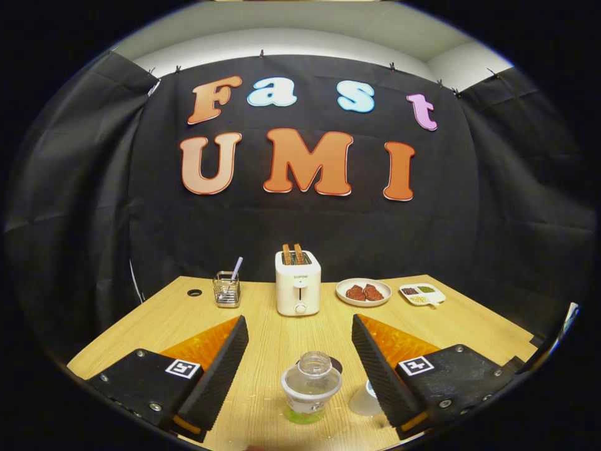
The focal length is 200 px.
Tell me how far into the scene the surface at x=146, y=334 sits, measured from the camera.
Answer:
11.6 inches.
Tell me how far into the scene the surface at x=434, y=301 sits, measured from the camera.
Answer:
19.8 inches.
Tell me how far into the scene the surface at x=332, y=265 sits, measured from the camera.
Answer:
30.5 inches.
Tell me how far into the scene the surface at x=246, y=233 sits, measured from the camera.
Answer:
29.4 inches.
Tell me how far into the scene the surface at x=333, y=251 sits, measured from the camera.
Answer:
30.3 inches.
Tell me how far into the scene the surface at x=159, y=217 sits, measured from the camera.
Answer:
28.0 inches.
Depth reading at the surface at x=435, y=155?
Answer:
30.4 inches.
